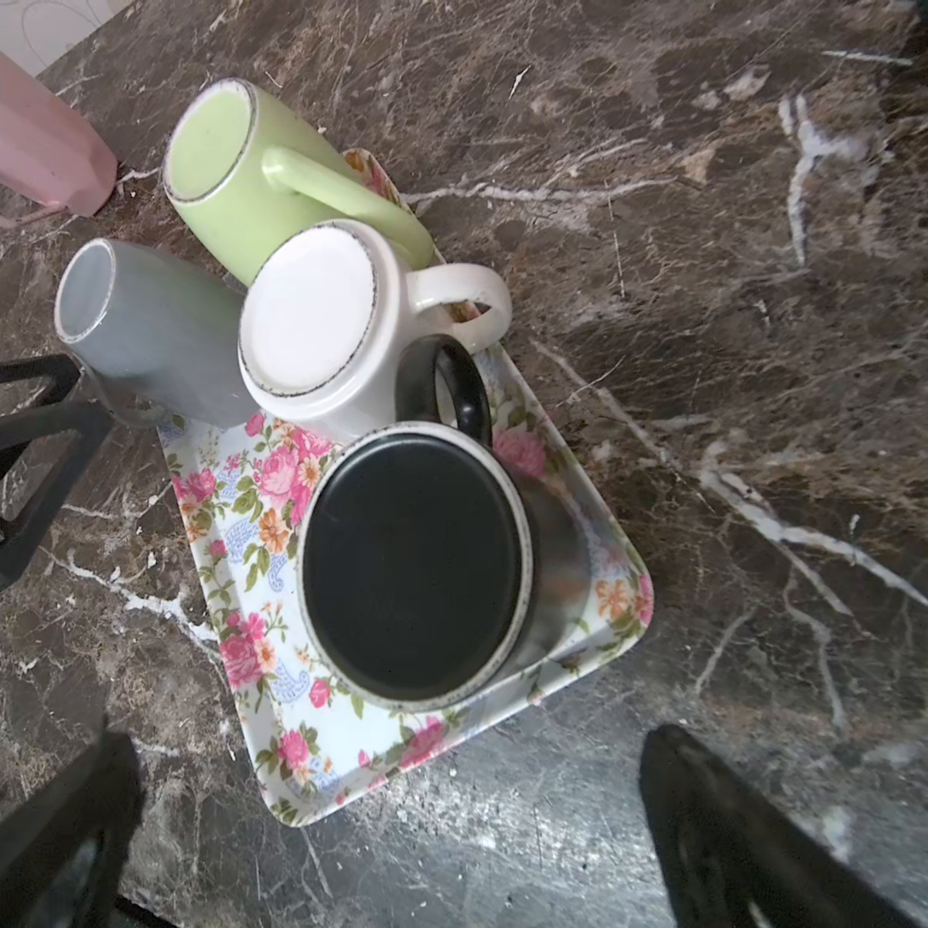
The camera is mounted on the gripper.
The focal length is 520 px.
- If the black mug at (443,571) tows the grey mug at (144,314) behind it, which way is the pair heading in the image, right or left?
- Right.
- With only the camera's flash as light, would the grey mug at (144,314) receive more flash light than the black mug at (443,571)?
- No.
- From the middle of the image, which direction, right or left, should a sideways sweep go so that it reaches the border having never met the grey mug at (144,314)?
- Right.
